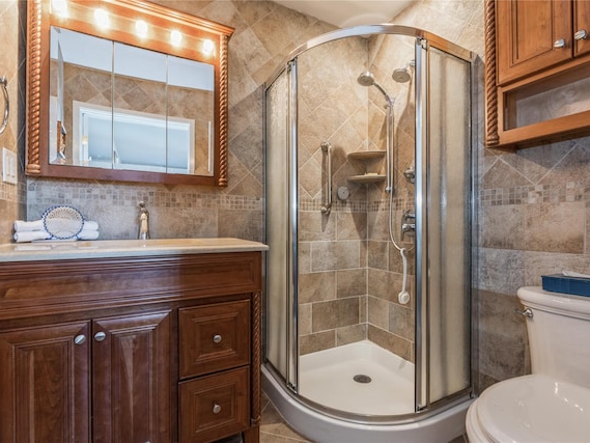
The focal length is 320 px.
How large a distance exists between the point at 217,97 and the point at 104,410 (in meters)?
1.63

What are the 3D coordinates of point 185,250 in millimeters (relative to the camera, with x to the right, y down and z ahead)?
(-431, 114, 1268)

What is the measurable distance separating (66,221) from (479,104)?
7.13 feet

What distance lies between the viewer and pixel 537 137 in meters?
1.37

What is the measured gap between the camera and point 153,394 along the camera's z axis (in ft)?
4.06

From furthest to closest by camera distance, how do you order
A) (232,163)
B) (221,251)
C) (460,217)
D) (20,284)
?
(232,163)
(460,217)
(221,251)
(20,284)

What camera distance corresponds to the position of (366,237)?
7.85ft

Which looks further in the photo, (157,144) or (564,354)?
(157,144)

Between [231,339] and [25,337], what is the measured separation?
0.70 m

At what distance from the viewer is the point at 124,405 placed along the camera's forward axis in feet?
3.91

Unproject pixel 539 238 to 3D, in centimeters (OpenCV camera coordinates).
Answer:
(113, 8, 149)

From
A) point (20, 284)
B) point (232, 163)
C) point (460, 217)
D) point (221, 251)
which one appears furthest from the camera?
point (232, 163)

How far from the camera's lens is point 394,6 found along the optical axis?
7.17ft

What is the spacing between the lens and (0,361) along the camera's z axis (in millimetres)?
1017

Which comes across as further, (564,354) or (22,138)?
(22,138)

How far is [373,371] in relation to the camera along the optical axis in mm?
2171

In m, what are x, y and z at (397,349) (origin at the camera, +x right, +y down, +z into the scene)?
(0.70, 0.86, 2.19)

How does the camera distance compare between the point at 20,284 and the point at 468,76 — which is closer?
the point at 20,284

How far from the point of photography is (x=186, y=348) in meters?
1.29

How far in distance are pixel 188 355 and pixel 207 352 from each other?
3.1 inches

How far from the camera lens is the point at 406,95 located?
1.93 metres

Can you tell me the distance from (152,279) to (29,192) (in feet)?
2.89

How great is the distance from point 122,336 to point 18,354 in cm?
30
